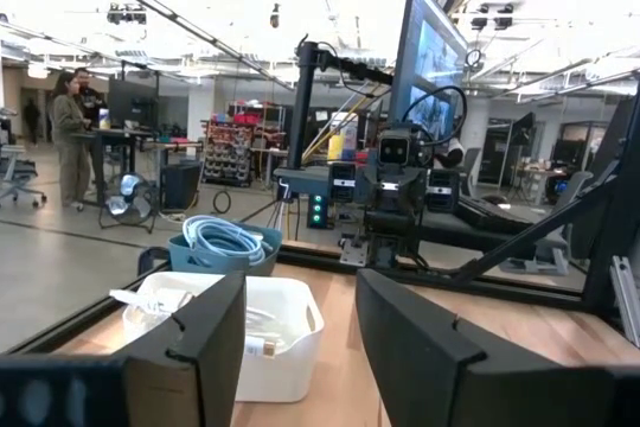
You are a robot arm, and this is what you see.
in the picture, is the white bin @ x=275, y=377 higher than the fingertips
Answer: No.
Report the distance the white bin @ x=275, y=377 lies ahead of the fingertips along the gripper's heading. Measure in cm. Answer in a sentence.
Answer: The approach depth from the fingertips to the white bin @ x=275, y=377 is about 19 centimetres.
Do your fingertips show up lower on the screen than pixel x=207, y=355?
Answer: No.
